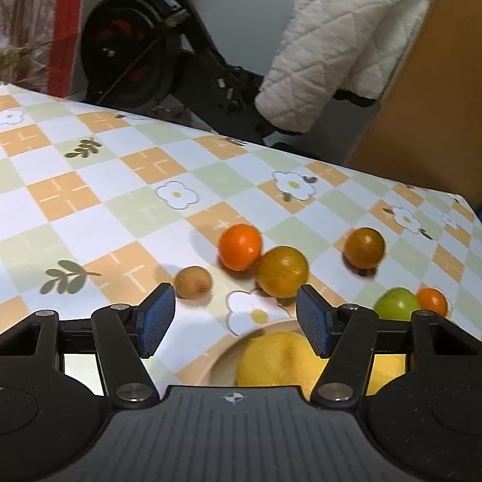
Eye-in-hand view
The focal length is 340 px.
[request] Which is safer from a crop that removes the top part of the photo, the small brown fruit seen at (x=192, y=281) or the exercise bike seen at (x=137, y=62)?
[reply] the small brown fruit
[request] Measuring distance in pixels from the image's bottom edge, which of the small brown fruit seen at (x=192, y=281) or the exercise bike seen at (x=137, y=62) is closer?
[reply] the small brown fruit
